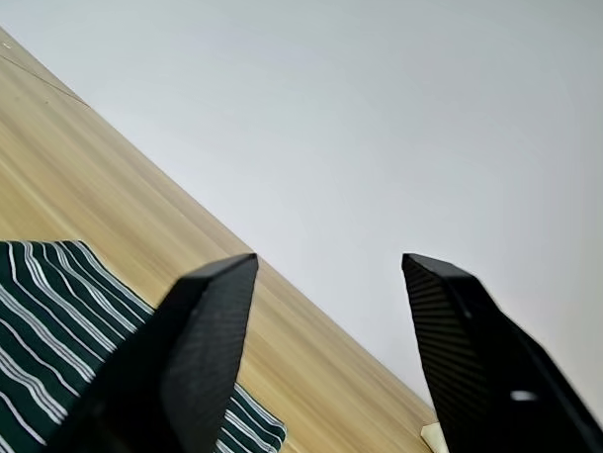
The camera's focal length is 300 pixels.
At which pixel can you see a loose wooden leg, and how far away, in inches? Not in this picture
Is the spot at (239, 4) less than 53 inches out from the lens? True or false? True
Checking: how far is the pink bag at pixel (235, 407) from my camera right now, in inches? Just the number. No pink bag in this image
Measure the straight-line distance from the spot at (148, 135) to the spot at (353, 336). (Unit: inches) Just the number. 24.5
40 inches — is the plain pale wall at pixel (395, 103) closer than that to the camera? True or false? True
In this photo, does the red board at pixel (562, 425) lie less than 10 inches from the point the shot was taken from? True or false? Not visible
